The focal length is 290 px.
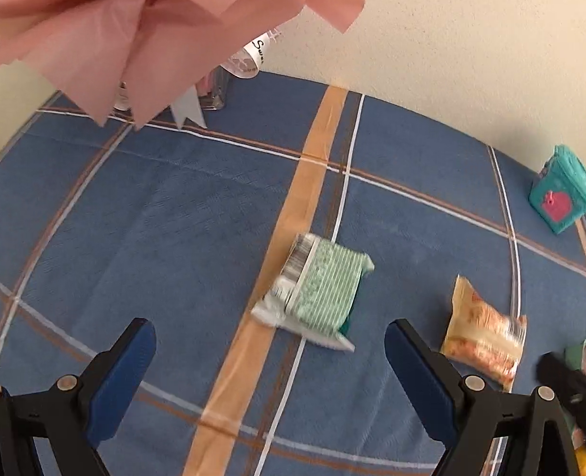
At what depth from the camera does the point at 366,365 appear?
182 mm

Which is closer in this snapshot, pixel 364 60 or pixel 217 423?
pixel 217 423

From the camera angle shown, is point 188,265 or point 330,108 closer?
point 188,265

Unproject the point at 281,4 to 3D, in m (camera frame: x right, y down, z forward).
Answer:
(-0.003, -0.129, 0.124)

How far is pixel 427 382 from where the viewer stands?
0.074 metres

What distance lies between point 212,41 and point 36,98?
0.372m

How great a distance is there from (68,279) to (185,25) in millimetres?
207

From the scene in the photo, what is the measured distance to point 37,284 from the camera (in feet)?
0.566

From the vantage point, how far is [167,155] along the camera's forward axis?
0.816 ft

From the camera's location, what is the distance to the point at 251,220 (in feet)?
0.737

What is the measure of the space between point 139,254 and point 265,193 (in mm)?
112

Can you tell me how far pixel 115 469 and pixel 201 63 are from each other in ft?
0.885

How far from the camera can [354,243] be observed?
0.225 metres

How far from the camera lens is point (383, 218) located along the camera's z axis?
239 millimetres

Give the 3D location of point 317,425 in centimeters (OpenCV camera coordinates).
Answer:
(1.8, 11.9, 15.9)

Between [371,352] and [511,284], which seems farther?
[511,284]

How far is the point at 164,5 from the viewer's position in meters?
0.134

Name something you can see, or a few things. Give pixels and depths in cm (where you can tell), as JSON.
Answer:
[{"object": "pink bouquet", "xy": [155, 4], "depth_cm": 13.3}, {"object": "pink heart", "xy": [561, 190]}, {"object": "green-and-white snack packet", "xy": [318, 292], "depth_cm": 17.7}, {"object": "pale green tray", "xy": [575, 352]}, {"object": "orange-and-cream wrapped bar", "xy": [484, 332], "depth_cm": 16.4}]
